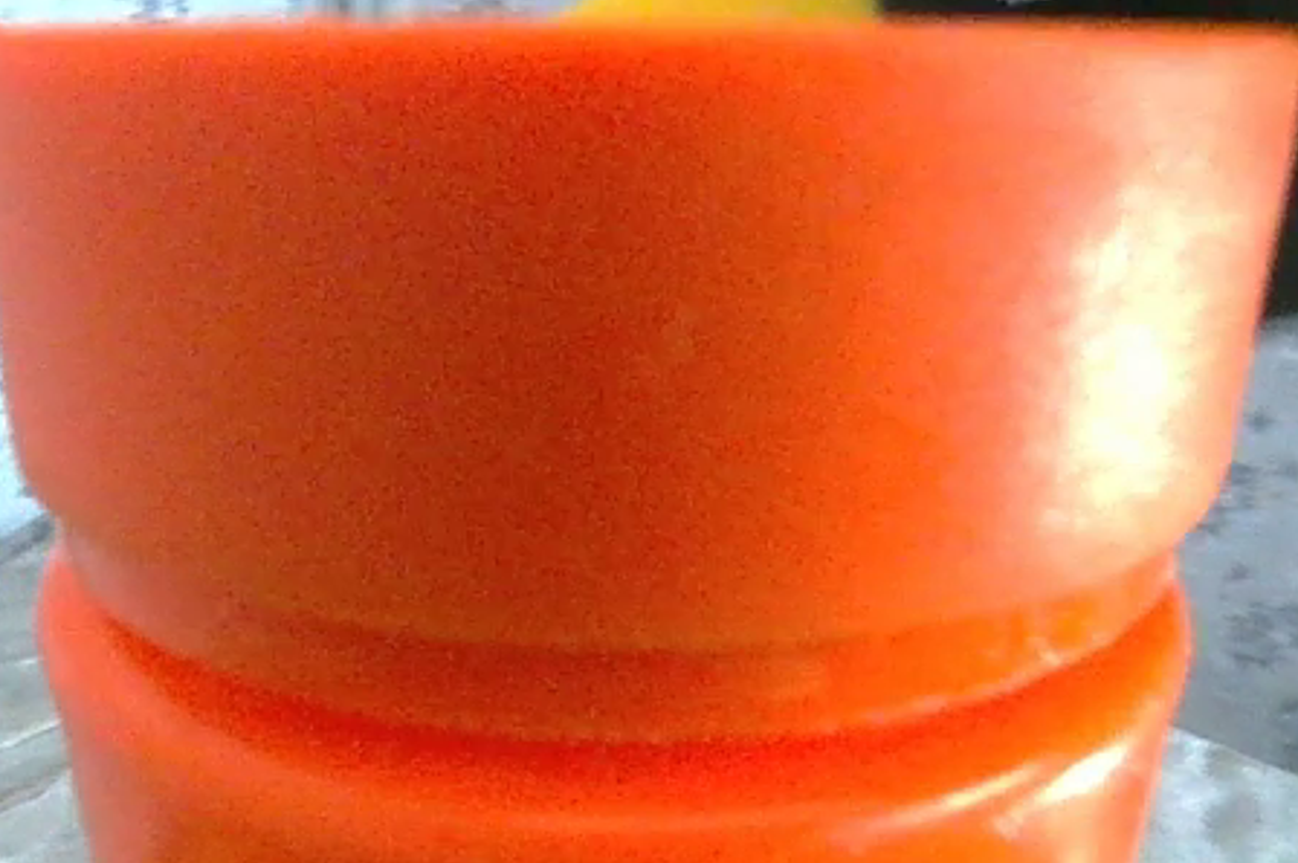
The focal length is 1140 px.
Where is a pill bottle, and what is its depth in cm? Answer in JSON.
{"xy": [615, 844], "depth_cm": 4.2}
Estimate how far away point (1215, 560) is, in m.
0.611
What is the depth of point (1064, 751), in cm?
4.7
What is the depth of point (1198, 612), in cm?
62.9
